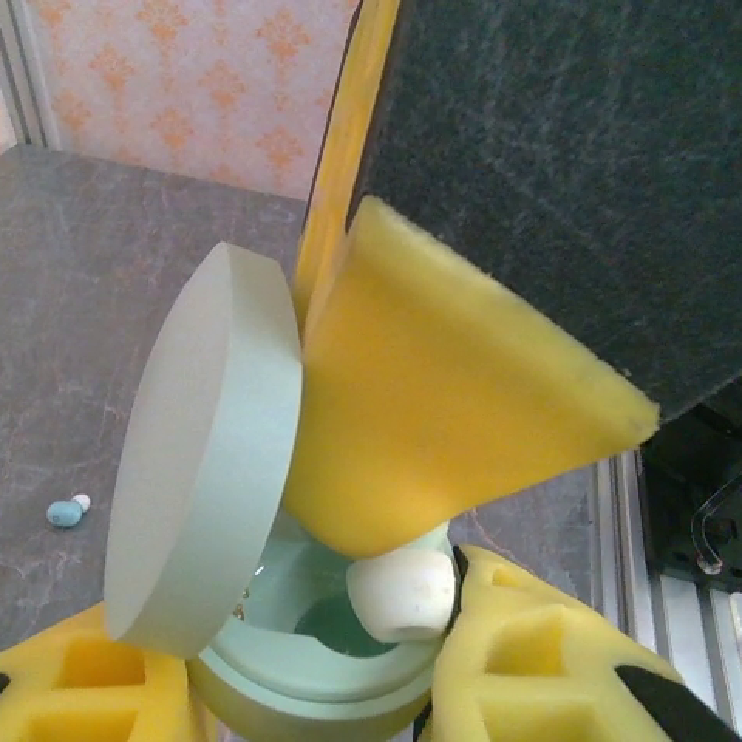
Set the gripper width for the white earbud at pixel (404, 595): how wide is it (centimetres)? 1.4 cm
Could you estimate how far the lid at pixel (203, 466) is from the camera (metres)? 0.054 m
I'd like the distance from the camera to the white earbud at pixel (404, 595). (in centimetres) 7.0 cm
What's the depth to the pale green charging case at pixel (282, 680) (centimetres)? 6.6 cm
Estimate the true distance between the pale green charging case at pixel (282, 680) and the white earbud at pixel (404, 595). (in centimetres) 1.7 cm
